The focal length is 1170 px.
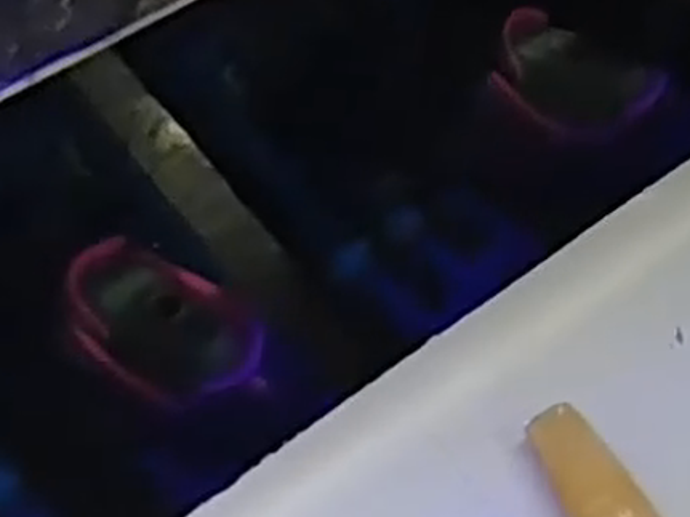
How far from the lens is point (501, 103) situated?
2.071 ft

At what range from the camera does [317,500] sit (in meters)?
0.498

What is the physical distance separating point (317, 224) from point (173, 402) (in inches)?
6.64

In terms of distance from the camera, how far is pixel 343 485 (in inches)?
19.72

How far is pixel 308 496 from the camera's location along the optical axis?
50.0 centimetres

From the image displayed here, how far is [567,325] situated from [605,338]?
0.020 m

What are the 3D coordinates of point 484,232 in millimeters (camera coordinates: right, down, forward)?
(75, -14, 642)

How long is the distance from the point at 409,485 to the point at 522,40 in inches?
9.76

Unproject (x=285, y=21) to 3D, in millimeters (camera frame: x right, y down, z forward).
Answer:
(-30, -132, 695)

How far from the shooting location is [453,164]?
25.60 inches

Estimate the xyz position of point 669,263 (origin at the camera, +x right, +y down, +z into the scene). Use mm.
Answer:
(153, 1, 546)

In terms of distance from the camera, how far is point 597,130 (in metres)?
0.615

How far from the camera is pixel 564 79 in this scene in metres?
0.616

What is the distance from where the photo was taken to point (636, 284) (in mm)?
542

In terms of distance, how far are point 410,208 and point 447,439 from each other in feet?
0.612

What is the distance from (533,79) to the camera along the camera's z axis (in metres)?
0.615
